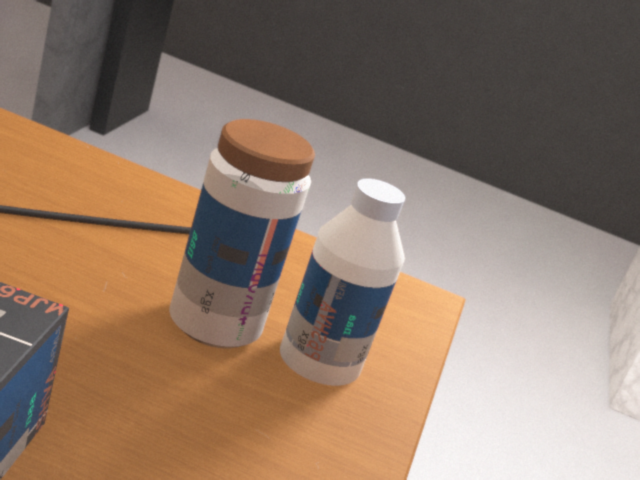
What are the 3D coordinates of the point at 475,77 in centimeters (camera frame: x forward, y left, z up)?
(286.9, -46.5, 48.6)

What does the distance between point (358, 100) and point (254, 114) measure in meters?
0.340

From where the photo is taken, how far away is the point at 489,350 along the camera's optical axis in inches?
81.36

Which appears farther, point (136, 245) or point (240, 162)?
point (136, 245)

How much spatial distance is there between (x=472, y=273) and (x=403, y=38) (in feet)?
2.859

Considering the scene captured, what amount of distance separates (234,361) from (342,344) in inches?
2.71

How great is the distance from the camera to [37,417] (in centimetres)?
48.4

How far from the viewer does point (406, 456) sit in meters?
0.570

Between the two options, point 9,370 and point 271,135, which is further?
point 271,135

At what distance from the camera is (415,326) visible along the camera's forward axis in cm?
70.9

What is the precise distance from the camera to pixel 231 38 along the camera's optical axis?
10.051 feet

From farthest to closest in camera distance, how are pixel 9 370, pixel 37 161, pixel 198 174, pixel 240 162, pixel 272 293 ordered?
1. pixel 198 174
2. pixel 37 161
3. pixel 272 293
4. pixel 240 162
5. pixel 9 370

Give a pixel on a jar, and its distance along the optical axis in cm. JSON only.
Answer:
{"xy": [241, 232], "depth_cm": 56.6}

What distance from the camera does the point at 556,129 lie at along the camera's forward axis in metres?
2.850

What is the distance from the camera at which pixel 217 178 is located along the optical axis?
562 millimetres

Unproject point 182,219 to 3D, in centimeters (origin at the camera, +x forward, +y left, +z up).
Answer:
(74.8, 10.7, 1.6)

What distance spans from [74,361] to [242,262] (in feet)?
0.371

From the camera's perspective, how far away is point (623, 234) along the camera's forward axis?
2.900 m
